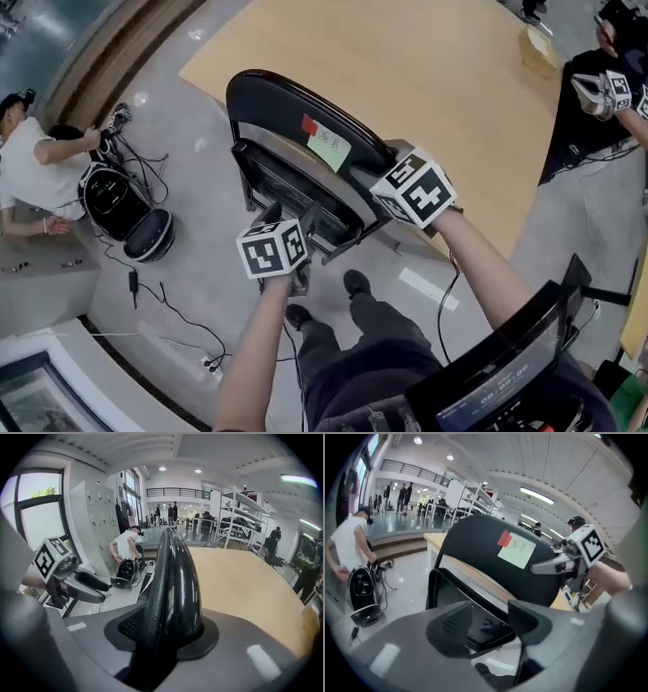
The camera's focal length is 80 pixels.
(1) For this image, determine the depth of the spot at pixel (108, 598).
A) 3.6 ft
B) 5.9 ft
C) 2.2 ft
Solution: A
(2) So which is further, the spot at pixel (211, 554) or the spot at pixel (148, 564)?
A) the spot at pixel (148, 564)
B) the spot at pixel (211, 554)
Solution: A
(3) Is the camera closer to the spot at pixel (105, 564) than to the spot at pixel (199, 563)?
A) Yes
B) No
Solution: B
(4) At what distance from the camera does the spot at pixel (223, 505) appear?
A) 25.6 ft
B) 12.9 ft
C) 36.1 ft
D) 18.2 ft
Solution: B
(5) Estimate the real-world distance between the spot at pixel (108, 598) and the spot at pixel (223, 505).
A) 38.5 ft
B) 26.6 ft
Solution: B
